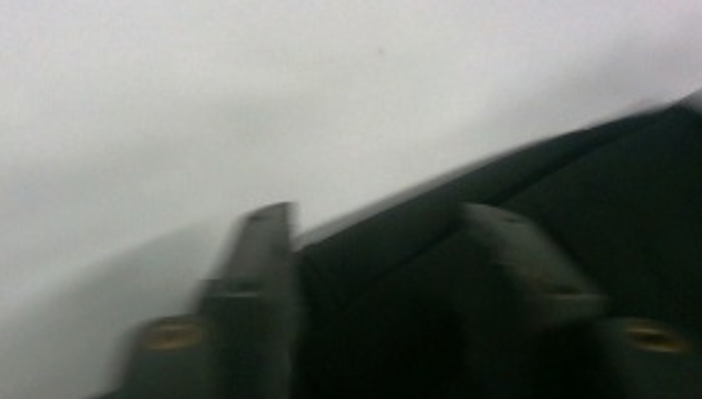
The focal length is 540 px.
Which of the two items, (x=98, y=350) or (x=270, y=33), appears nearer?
(x=98, y=350)

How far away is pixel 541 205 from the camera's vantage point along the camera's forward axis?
0.19m

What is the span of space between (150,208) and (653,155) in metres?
0.18

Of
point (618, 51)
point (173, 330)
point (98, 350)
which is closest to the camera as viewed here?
point (173, 330)

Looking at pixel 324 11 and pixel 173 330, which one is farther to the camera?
pixel 324 11

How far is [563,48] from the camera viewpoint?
0.758 feet

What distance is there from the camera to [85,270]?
12.2 centimetres

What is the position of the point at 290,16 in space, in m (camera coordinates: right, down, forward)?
(-0.020, -0.060, 0.183)

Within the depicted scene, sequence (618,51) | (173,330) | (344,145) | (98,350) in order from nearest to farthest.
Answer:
(173,330)
(98,350)
(344,145)
(618,51)

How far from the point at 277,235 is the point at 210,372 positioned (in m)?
0.03

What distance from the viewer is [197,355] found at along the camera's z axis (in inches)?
2.58

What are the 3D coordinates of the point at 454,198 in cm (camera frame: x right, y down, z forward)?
(3.2, 0.0, 17.1)

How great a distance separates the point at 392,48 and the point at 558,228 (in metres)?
0.08

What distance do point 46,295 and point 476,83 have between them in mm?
155

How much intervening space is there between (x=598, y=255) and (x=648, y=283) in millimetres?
19

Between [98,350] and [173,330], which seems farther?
[98,350]

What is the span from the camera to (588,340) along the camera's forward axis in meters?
0.07

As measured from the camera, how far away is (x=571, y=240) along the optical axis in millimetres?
186

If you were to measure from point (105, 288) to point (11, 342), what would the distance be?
0.02 m

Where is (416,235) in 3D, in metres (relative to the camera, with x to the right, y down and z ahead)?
(0.019, 0.011, 0.158)

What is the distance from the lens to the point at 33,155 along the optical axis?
13.0cm

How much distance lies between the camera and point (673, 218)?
19.9 centimetres

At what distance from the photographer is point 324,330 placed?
12.4 cm
